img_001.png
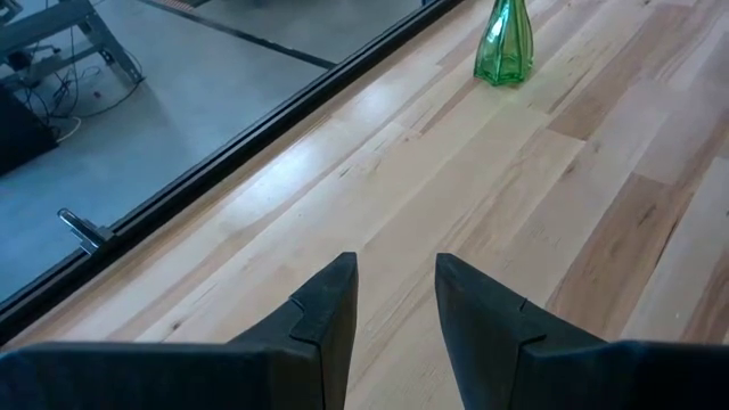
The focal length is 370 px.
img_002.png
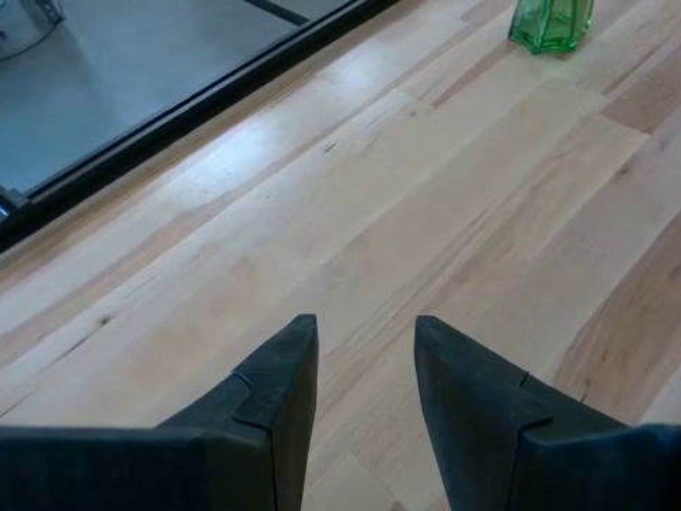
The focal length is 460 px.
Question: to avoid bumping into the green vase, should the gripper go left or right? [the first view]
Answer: left

